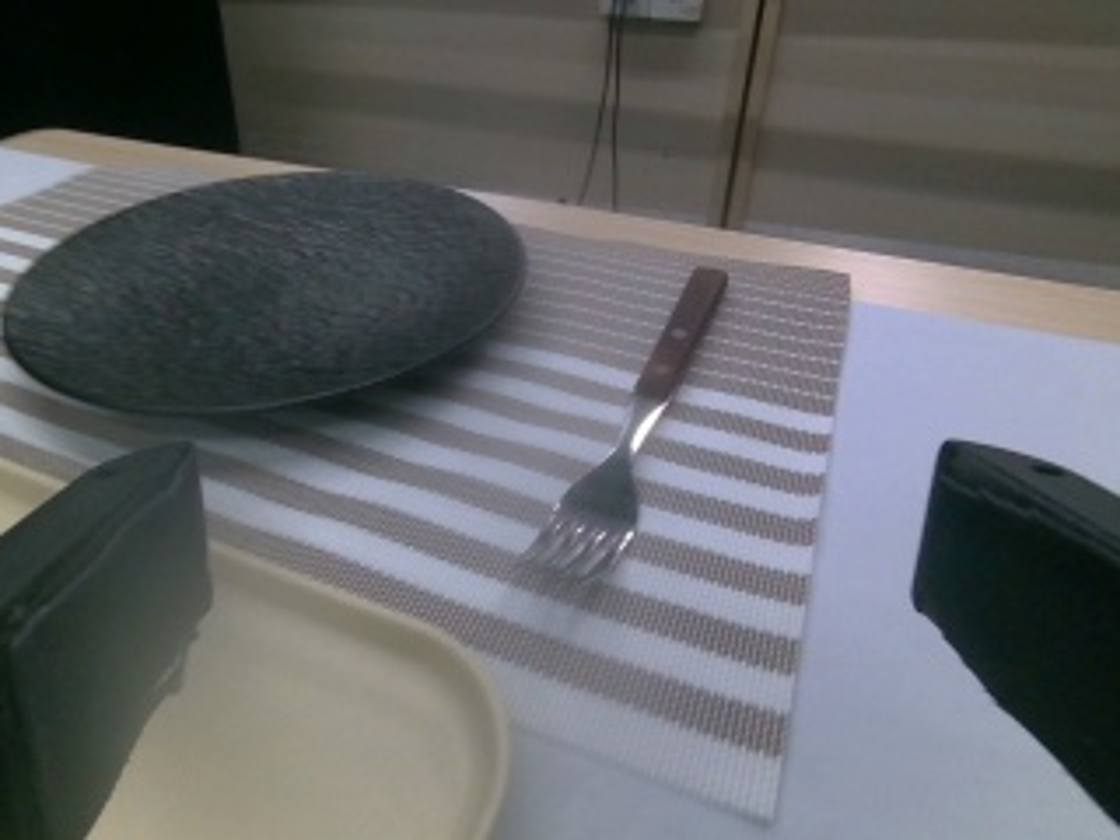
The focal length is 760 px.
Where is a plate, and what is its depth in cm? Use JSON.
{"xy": [260, 292], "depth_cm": 32.7}
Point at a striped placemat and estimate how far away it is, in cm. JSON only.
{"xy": [386, 488], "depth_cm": 23.8}
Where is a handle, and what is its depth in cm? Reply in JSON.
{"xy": [698, 306], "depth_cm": 30.6}
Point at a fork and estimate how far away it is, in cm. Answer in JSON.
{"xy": [589, 533], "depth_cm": 22.0}
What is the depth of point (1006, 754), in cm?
16.6
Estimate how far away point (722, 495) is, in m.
0.232
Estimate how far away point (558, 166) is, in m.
1.439
